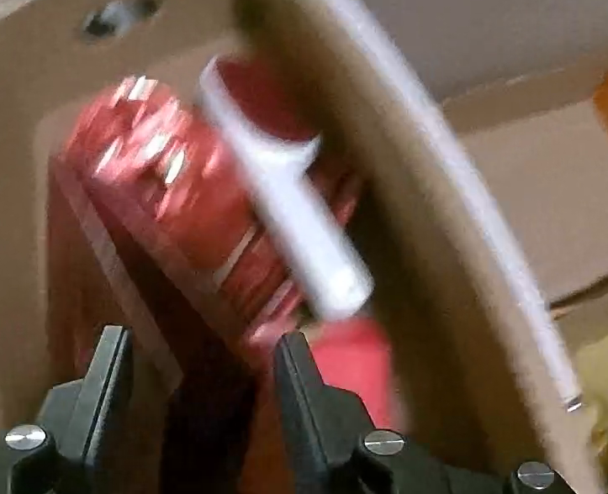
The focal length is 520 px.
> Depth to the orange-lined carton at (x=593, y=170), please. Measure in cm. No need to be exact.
Approx. 59 cm
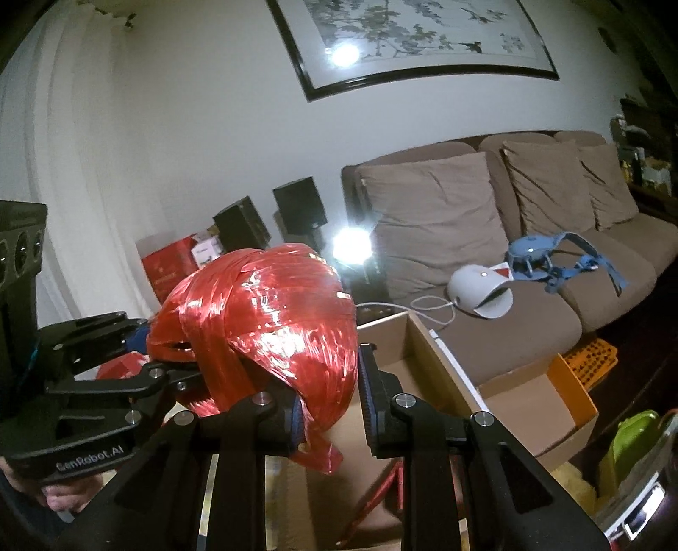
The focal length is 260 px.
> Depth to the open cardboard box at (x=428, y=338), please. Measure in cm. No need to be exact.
Approx. 39 cm
